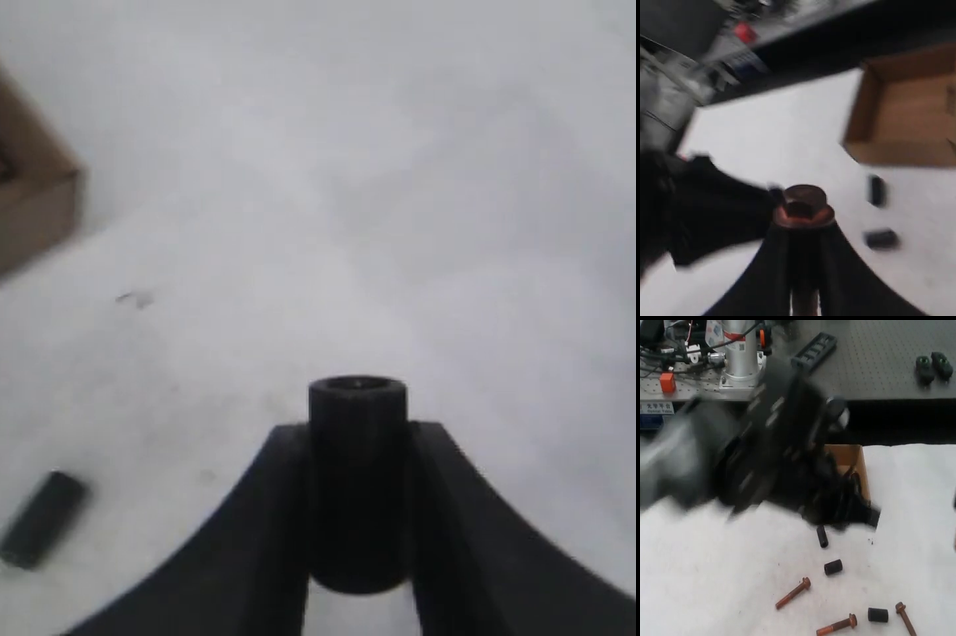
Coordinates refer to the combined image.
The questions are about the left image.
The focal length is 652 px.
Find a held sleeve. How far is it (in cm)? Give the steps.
Location: (358, 399)
Edges: (359, 375), (359, 594)
Span in pixels = 594 - 375 = 219 px
Real span ~ 3.8 cm
Depth = focal length * real span / span in pixels = 652 * 3.8 / 219 = 11.3 cm
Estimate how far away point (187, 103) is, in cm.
35.9
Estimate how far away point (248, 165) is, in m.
0.358
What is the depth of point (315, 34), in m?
0.415
